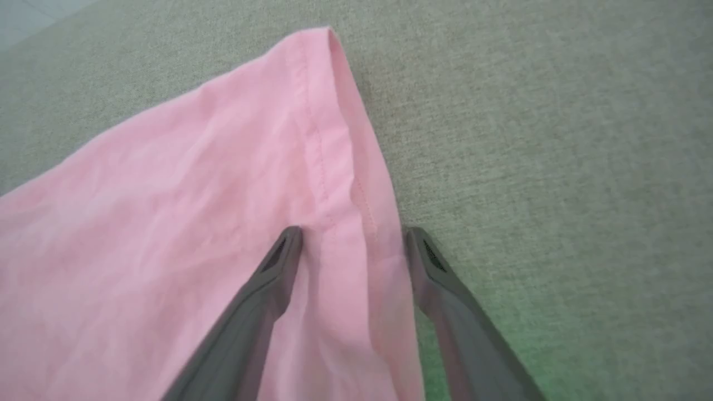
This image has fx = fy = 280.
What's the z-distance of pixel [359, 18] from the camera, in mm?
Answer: About 134 millimetres from the camera.
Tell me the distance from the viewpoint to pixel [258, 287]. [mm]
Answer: Pixel [258, 287] sits about 74 millimetres away.
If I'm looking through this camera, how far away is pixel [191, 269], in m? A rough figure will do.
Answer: 0.10 metres from the camera.
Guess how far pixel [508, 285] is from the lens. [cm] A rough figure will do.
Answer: The camera is 9 centimetres from pixel [508, 285].
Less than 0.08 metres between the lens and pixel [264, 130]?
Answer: nope
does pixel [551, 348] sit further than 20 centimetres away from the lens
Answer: nope
